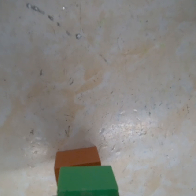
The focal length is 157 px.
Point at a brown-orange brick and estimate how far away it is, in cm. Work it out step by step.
Location: (77, 159)
Edge pixels: (54, 168), (97, 150)
Size in the image = sqrt((97 - 54)**2 + (168 - 150)**2) = 47 px
Actual size ~ 3.2 cm
Depth = focal length * actual size / size in the image = 157 * 3.2 / 47 = 10.7 cm
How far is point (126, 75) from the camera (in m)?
0.104
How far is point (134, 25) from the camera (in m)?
0.095
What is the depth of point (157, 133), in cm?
11.9
